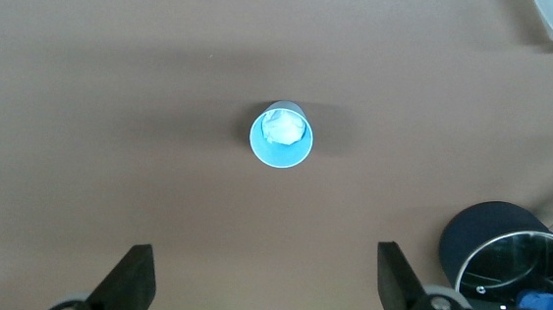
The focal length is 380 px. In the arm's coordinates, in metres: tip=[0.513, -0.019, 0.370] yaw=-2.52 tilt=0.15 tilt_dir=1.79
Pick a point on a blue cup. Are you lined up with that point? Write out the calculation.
Blue cup: pixel (275, 154)
Where the gripper would land: (297, 84)
Offset right in the image ≈ -0.028 m
Offset up in the image ≈ -0.086 m
Image right, in the arm's axes = (cos(yaw), sin(yaw)) = (cos(-2.52), sin(-2.52)) = (-0.813, -0.582)
Image up, in the arm's axes = (-sin(yaw), cos(yaw)) = (0.582, -0.813)
Move = offset right · image right + offset up · image up = -0.028 · (-0.813, -0.582) + (-0.086) · (0.582, -0.813) = (-0.027, 0.086) m
Target = tip + move = (0.513, -0.019) + (-0.027, 0.086) = (0.486, 0.067) m
Length of the move = √((-0.027)² + 0.086²) = 0.090 m
Lined up (within 0.02 m)? 0.090 ≥ 0.02, so no
